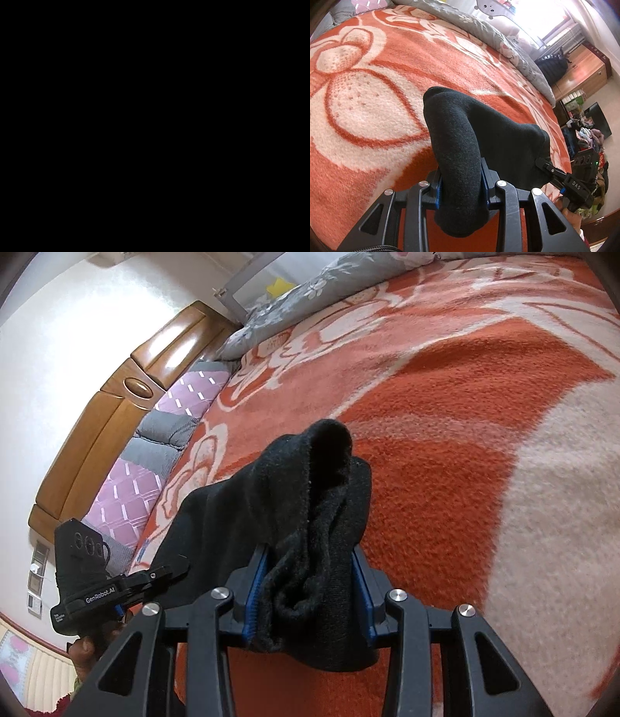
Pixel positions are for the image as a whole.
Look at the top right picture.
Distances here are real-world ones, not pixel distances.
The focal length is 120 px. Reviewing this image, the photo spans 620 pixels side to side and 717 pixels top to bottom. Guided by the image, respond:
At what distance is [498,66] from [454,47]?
0.291 meters

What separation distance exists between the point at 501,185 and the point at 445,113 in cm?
7.7

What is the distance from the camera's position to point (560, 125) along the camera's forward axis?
63.72 inches

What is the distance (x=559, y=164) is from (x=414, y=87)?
2.477 feet

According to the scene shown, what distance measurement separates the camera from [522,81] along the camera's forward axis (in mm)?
691

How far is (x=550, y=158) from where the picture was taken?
0.186m

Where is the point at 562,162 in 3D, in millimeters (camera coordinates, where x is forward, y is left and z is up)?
(536, -634, -205)

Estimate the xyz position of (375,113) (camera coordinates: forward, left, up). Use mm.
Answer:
(161, 143, 27)

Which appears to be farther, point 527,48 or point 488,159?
point 527,48

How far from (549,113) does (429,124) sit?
3.341 ft

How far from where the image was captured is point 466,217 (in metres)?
0.073

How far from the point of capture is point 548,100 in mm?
985

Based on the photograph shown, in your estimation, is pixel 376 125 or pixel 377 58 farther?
pixel 377 58

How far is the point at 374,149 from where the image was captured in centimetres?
14.1

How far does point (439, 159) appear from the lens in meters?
0.091

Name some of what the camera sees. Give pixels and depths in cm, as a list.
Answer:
- black pants (465, 140): 9.8 cm

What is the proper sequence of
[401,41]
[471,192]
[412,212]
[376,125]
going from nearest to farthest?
1. [412,212]
2. [471,192]
3. [376,125]
4. [401,41]

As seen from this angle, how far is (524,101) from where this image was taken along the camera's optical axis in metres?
0.530
